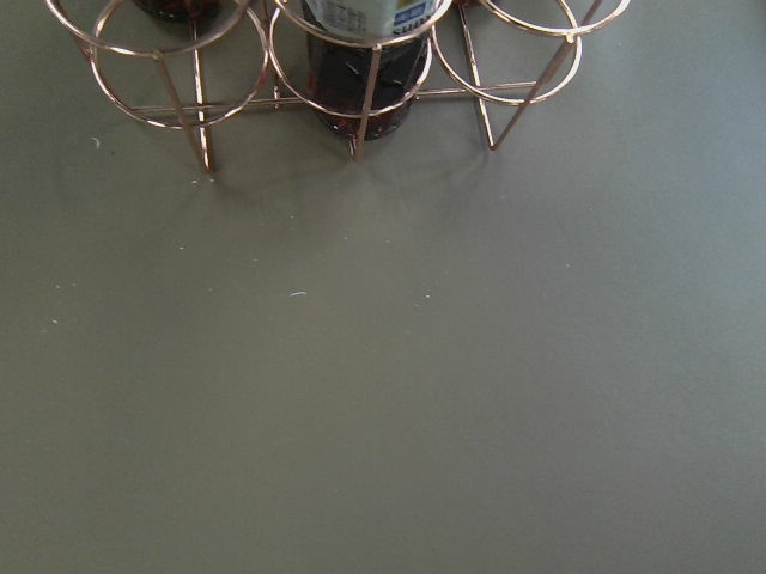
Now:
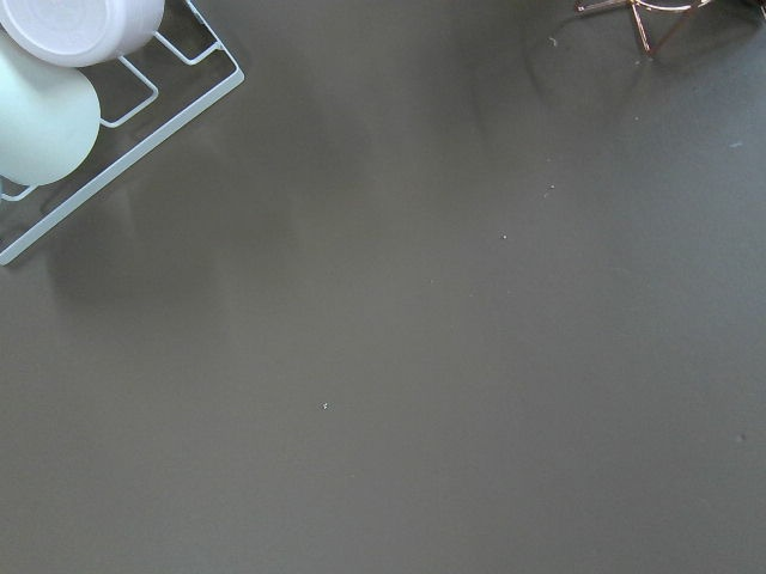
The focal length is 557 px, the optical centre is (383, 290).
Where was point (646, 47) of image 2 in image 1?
[207, 165]
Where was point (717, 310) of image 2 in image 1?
[233, 503]
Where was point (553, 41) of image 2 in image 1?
[96, 141]
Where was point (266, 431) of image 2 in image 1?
out of view
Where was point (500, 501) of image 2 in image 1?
out of view
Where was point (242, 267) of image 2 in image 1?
out of view
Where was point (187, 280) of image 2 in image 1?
out of view
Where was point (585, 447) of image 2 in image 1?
out of view
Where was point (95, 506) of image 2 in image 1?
out of view
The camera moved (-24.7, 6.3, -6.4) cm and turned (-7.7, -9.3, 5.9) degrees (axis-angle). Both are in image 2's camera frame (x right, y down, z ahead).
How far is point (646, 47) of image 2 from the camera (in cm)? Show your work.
In image 1: (207, 165)
Lens distortion: small
Without the rotation = (207, 165) rotated by (7.7, 9.3, -5.9) degrees = (282, 105)
Disparity in x = 282 − 646 = -364 px
Pixels from centre = 282 − 383 = -101 px
Depth = (focal length × move right − pixels from centre × move ahead) / disparity = (557 × (-24.7) − (-101) × (-6.4)) / (-364) = (-13757.9 − 646.4) / (-364) = -14404.3 / (-364) = 39.6 cm
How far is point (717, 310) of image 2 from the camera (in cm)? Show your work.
In image 1: (233, 503)
Lens distortion: small
Without the rotation = (233, 503) rotated by (7.7, 9.3, -5.9) degrees = (348, 425)
Disparity in x = 348 − 717 = -369 px
Pixels from centre = 348 − 383 = -35 px
Depth = (focal length × move right − pixels from centre × move ahead) / disparity = (557 × (-24.7) − (-35) × (-6.4)) / (-369) = (-13757.9 − 224) / (-369) = -13981.9 / (-369) = 37.9 cm
